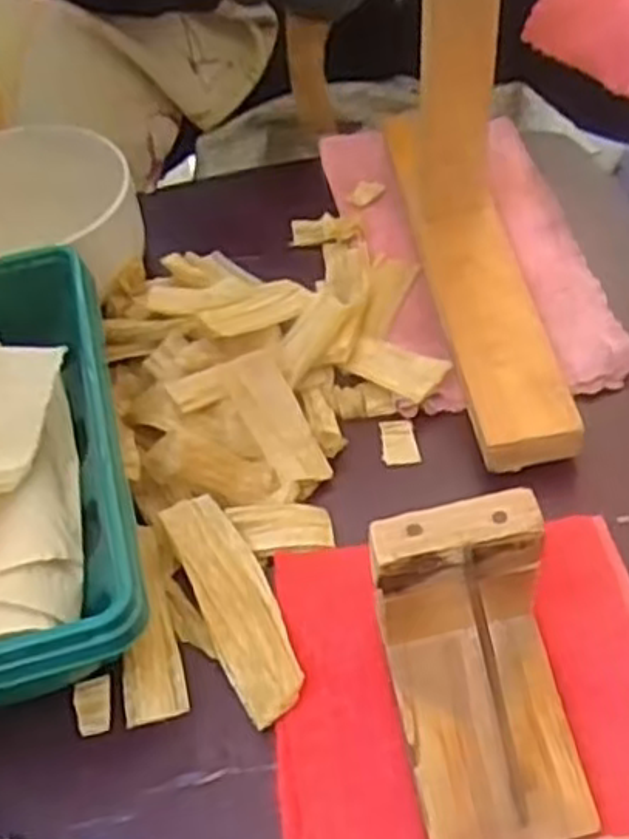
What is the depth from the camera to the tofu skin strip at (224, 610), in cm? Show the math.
Edge pixels: (187, 499), (283, 715)
Actual span across the view ≈ 9.8 cm
Apparent span = sqrt((283 - 187)^2 + (715 - 499)^2) = 236 px
Focal length ≈ 960 px
Distance from the camera = focal length * actual span / apparent span = 960 * 9.8 / 236 = 39.9 cm
